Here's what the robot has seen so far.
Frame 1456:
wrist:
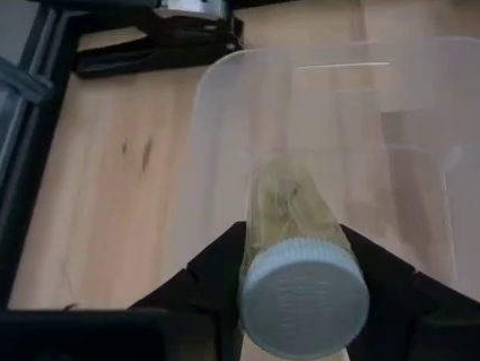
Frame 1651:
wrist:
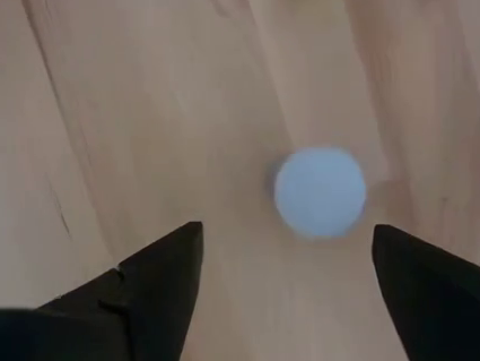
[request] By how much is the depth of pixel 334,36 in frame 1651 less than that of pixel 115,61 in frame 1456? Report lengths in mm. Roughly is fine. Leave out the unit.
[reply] 136
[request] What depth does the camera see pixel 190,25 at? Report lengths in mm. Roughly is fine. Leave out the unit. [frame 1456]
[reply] 243
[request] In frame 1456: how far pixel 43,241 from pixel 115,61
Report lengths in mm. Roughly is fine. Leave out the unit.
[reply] 143
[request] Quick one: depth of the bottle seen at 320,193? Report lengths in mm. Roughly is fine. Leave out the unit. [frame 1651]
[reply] 95
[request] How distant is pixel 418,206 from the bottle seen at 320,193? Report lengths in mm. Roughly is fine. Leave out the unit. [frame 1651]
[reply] 88
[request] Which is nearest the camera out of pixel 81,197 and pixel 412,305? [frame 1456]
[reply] pixel 412,305
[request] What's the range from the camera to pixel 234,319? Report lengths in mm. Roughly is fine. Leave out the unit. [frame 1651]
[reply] 162
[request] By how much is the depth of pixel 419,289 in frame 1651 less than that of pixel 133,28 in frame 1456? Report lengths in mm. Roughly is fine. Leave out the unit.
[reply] 224
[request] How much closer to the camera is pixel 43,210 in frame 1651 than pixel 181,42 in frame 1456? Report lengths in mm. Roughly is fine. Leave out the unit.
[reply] 105
